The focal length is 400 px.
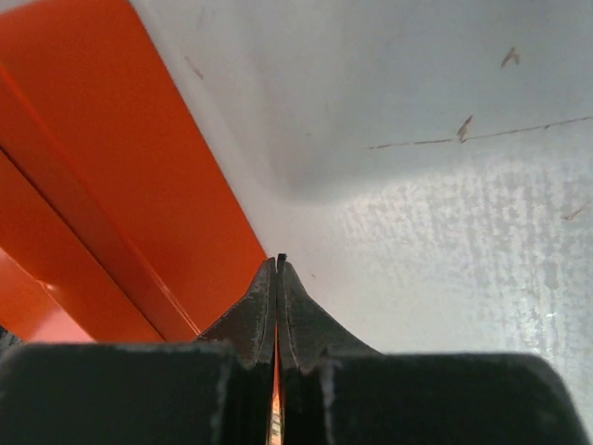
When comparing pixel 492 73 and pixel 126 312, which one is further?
pixel 126 312

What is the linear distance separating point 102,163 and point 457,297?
0.434 feet

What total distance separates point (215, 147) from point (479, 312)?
0.386 feet

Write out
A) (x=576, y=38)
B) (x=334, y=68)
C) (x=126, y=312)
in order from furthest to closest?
(x=126, y=312)
(x=334, y=68)
(x=576, y=38)

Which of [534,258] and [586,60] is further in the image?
[534,258]

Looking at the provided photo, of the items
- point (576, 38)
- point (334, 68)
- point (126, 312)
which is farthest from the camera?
point (126, 312)

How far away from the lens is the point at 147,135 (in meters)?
0.137

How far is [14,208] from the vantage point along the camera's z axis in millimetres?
108

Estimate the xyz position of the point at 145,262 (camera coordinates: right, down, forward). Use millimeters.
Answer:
(-55, 15, 142)

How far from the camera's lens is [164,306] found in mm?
151

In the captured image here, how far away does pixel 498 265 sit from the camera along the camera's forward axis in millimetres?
131

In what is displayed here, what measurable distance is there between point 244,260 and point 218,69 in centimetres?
8.5

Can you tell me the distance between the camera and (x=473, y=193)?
0.117 meters

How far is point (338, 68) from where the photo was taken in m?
0.110

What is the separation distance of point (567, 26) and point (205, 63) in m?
0.098

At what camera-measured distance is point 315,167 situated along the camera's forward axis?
139mm

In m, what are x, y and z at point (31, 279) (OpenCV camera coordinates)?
(-0.079, 0.017, 0.116)

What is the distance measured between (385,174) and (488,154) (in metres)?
0.030

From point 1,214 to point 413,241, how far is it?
0.417 ft

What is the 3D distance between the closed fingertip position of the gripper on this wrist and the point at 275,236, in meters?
0.030

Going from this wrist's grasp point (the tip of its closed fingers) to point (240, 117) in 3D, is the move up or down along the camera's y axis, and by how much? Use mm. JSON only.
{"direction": "up", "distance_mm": 54}

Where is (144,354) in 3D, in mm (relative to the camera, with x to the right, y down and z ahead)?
(-13, 11, 33)

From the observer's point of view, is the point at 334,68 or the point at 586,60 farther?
the point at 334,68

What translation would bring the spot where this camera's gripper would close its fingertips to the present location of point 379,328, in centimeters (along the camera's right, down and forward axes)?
(4.6, 3.3, 3.9)

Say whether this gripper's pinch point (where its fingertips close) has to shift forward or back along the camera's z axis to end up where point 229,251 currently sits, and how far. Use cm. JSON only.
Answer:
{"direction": "forward", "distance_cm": 2.5}

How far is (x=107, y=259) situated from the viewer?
13.1 cm

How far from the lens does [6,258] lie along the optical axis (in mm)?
112
